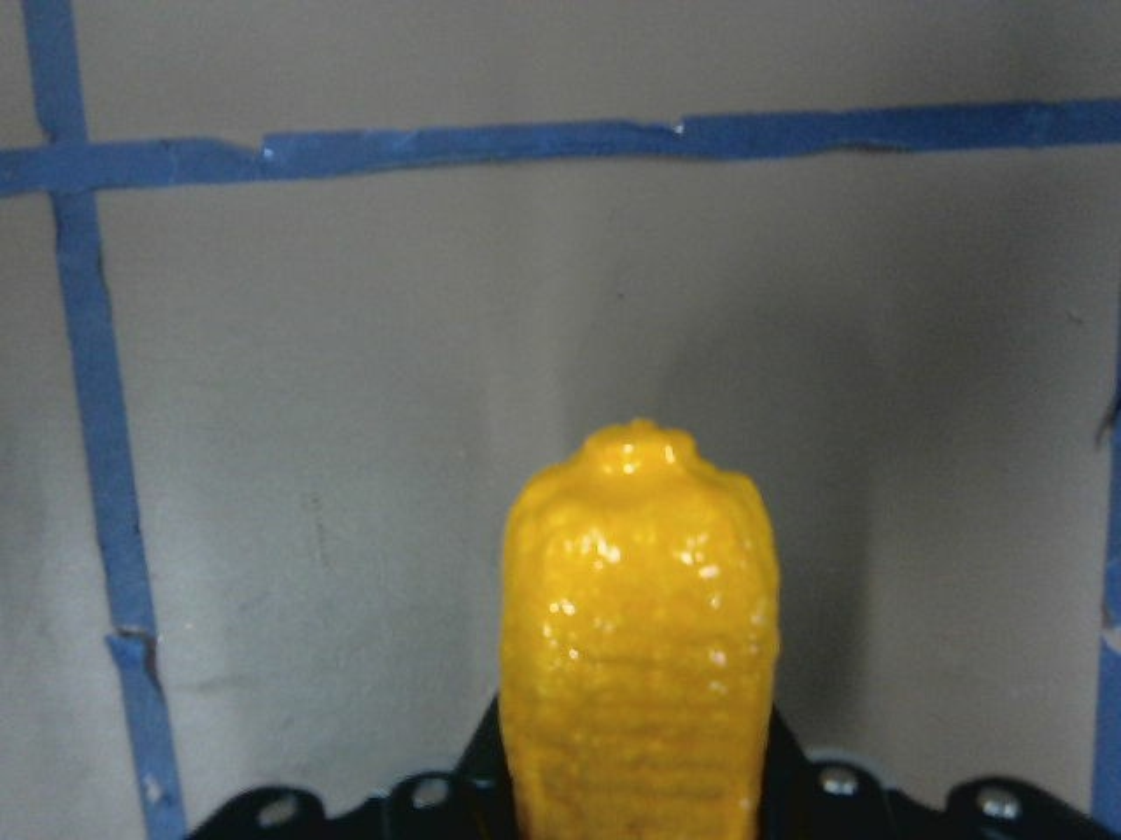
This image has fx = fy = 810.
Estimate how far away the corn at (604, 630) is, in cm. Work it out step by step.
True size ≈ 3.9 cm
Edge pixels: (503, 630), (776, 630)
Size in the image = 776 - 503 = 273 px
Distance from the camera = focal length × true size / size in the image = 810 × 3.9 / 273 = 11.6 cm
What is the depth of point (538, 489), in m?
0.123
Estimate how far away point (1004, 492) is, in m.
0.191
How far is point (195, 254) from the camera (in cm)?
17.5
